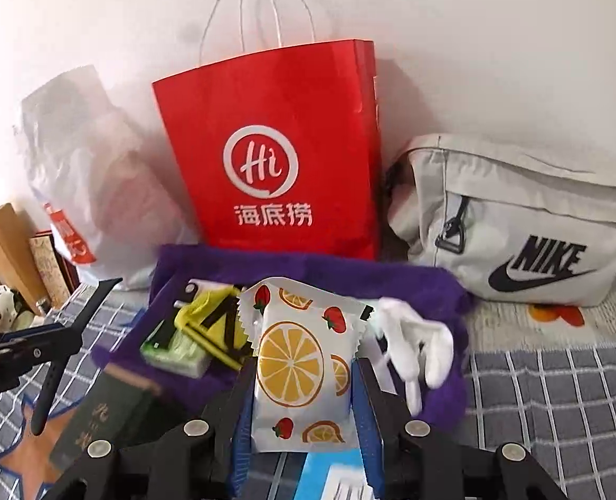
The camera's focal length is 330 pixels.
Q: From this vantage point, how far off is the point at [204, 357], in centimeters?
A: From the lens, the point at [204, 357] is about 29.3 centimetres away.
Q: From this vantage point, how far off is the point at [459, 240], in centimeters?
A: From the lens, the point at [459, 240] is about 32.2 centimetres away.
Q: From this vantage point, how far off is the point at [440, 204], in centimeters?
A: From the lens, the point at [440, 204] is about 33.2 centimetres away.
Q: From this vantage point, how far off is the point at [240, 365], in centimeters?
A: From the lens, the point at [240, 365] is about 28.4 centimetres away.
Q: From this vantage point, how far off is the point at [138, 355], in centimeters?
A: From the lens, the point at [138, 355] is about 30.2 centimetres away.
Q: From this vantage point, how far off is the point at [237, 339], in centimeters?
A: From the lens, the point at [237, 339] is about 30.3 centimetres away.
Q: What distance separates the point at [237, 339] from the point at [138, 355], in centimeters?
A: The distance from the point at [237, 339] to the point at [138, 355] is 11.6 centimetres.
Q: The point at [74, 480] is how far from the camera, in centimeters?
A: The depth of the point at [74, 480] is 4.4 centimetres.
